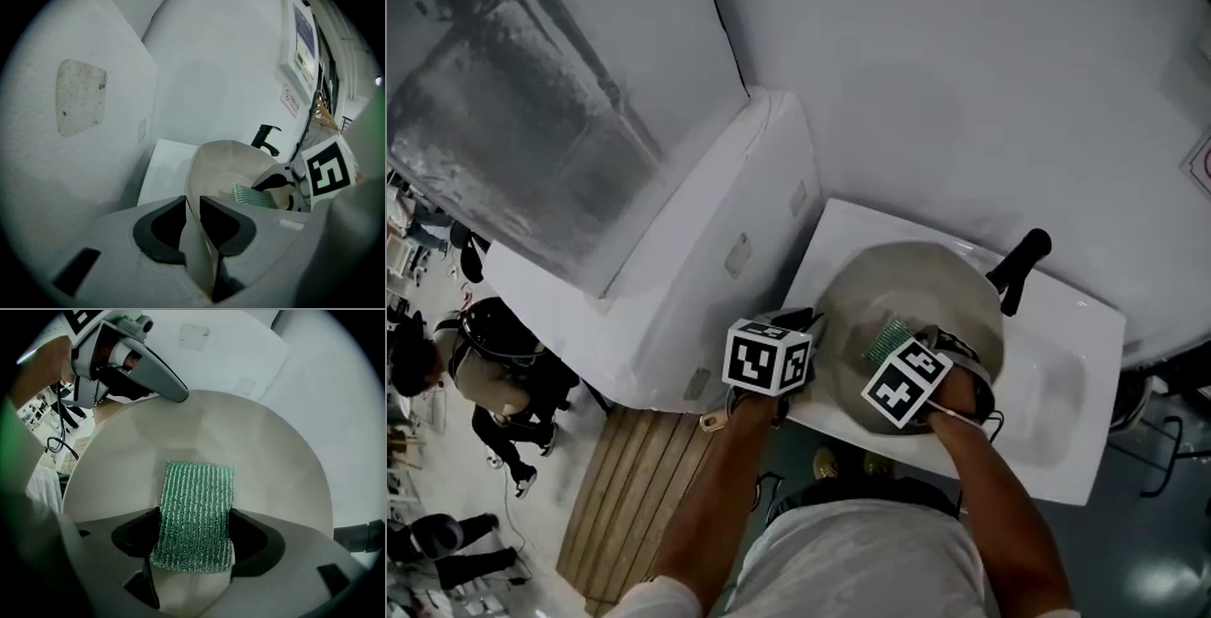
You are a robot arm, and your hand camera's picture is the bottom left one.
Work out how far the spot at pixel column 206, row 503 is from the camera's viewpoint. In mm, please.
80 mm from the camera.
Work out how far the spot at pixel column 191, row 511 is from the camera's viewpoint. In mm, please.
77 mm from the camera.
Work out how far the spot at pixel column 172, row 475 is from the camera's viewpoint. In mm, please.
94 mm from the camera.
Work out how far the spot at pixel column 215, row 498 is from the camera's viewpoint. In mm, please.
83 mm from the camera.
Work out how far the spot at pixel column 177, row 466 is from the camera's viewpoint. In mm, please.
97 mm from the camera.
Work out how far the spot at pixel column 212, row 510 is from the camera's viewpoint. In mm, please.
78 mm from the camera.
